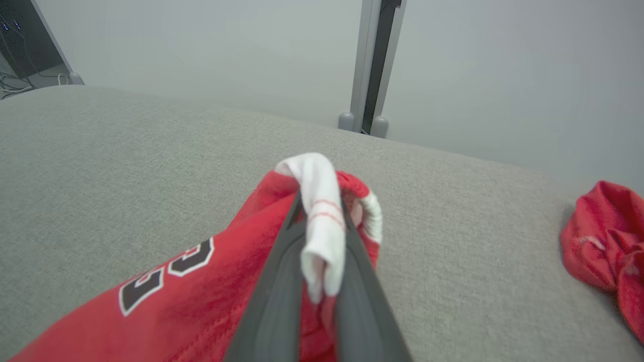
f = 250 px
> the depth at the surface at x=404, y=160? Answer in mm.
275 millimetres
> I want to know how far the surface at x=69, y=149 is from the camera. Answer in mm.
254 millimetres
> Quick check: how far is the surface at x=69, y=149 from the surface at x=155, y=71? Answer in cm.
58.4 centimetres
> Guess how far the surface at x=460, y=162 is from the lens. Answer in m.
0.280 metres
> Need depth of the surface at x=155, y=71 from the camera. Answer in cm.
71.4 centimetres
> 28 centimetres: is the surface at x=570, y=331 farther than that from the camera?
no
